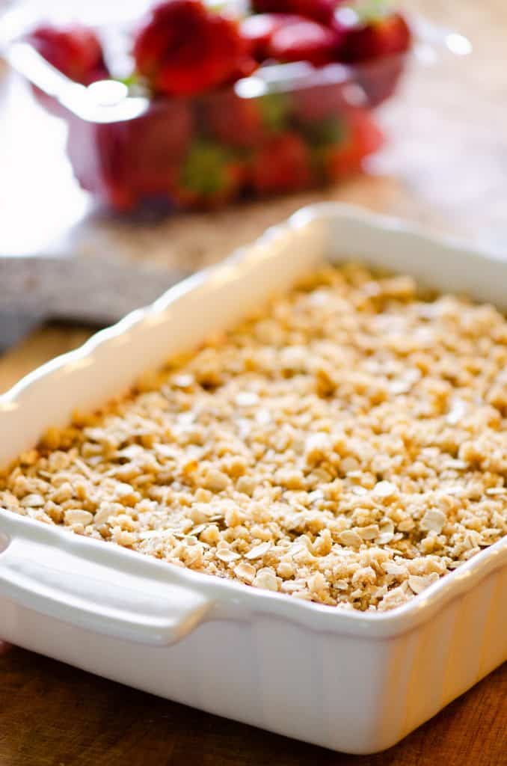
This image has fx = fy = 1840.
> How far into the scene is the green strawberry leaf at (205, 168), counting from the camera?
about 79.0 cm
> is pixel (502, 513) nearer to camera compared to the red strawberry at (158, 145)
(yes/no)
yes
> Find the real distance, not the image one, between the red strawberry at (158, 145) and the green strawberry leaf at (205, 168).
about 2.8 cm
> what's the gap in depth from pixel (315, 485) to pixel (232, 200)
about 20.2 cm
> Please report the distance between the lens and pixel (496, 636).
about 57.2 cm
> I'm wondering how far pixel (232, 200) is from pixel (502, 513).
about 26.8 cm
